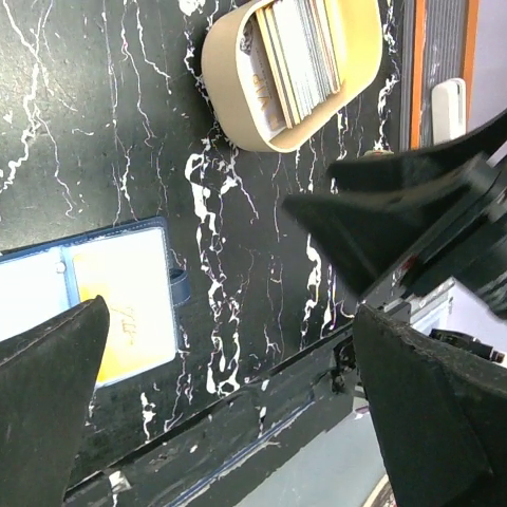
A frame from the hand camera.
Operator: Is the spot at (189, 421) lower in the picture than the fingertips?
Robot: yes
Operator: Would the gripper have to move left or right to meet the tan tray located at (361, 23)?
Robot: right
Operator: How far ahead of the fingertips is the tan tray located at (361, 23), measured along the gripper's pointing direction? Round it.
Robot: 31 cm
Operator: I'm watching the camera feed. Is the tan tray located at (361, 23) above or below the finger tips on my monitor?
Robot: above
